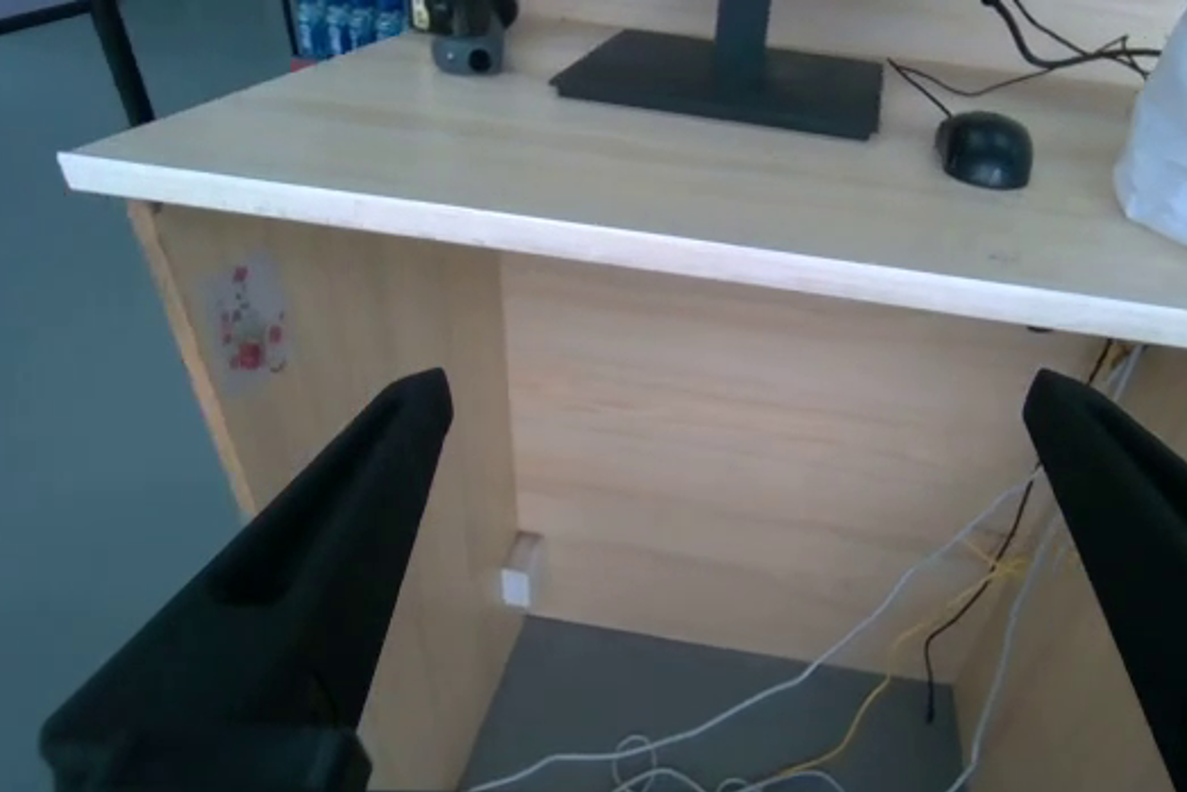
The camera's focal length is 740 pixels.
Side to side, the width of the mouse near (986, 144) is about 5.1 cm.
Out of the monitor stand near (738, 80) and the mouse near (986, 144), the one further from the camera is the monitor stand.
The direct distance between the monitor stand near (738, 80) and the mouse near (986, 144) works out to 18.8 cm.
